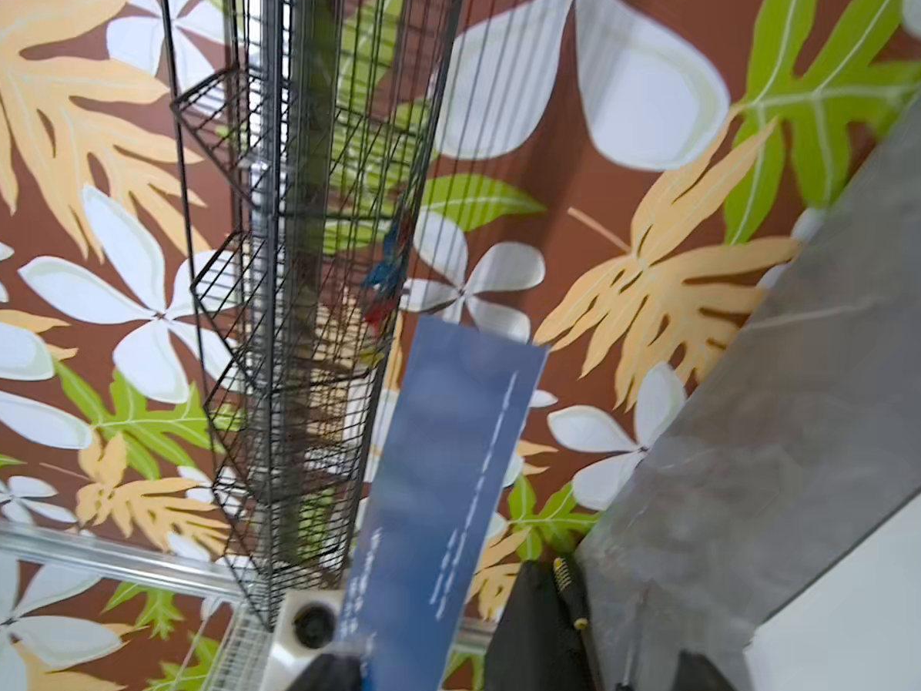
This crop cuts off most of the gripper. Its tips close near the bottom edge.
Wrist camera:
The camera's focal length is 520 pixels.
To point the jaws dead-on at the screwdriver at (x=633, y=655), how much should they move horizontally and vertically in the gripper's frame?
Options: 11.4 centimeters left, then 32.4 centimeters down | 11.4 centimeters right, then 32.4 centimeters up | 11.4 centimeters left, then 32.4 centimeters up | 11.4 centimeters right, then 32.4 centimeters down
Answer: 11.4 centimeters right, then 32.4 centimeters down
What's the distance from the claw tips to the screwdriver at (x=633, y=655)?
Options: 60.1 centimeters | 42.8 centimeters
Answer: 42.8 centimeters
